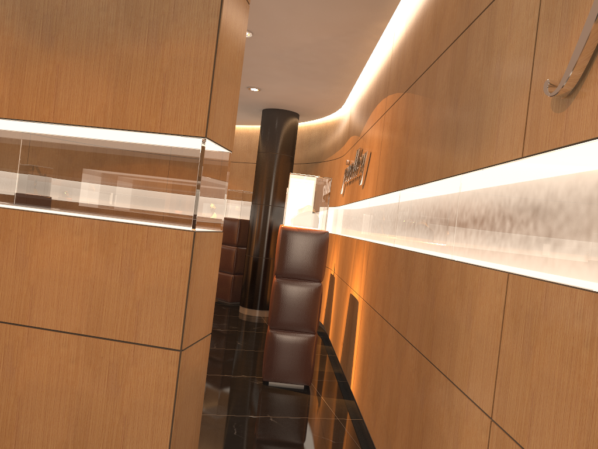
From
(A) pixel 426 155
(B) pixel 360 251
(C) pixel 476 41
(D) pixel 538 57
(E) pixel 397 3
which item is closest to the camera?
(D) pixel 538 57

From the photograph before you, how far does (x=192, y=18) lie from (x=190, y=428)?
1872mm

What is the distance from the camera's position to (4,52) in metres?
2.36

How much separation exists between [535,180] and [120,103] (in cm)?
171

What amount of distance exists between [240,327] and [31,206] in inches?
203

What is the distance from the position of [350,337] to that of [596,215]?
12.8 feet

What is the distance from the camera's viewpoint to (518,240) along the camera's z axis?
5.82 ft

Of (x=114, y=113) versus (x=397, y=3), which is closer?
(x=114, y=113)

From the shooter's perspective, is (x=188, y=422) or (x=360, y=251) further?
(x=360, y=251)

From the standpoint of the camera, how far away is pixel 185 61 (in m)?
2.24

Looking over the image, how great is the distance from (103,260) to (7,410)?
2.68ft

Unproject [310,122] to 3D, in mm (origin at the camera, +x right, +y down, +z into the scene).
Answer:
(209, -1781, 9051)

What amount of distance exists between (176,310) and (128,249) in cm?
34

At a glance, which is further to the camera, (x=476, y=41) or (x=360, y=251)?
(x=360, y=251)

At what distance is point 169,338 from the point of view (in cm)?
223

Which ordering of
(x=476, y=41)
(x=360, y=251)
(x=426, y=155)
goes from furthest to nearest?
(x=360, y=251), (x=426, y=155), (x=476, y=41)

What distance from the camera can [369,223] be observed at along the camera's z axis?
4768mm

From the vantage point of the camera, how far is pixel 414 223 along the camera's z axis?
316 centimetres

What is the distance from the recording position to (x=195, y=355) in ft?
7.91

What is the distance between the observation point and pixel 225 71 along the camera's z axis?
2358 mm

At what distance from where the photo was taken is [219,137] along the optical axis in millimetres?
2386

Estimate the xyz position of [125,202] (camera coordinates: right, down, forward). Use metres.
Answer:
(-0.76, -0.10, 2.27)

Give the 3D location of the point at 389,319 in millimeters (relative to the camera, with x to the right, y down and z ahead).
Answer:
(613, 641, 3498)
